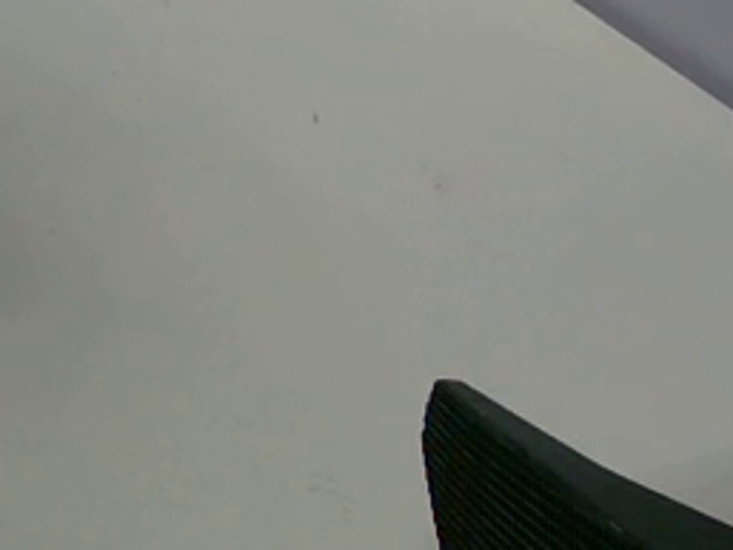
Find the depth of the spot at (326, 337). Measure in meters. 0.518
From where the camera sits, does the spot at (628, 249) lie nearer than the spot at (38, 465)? no
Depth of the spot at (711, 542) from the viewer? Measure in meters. 0.098
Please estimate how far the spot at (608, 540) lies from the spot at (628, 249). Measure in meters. 0.594
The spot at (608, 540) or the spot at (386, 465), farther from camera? spot at (386, 465)
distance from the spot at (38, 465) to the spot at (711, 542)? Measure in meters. 0.356
